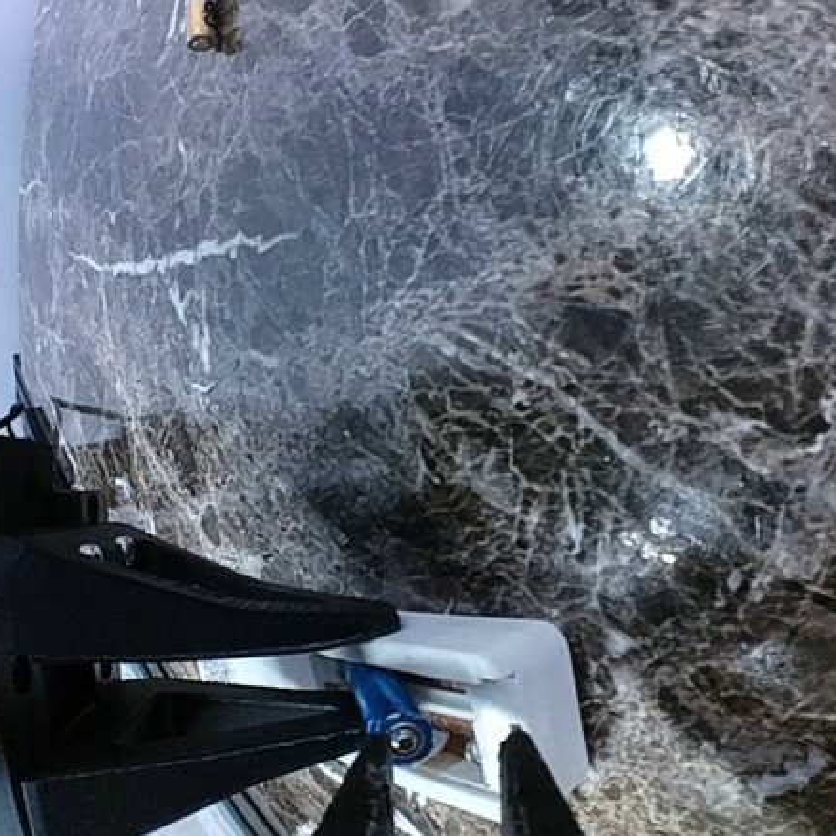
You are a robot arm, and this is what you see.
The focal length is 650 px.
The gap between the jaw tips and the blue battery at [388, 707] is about 0.025 meters.
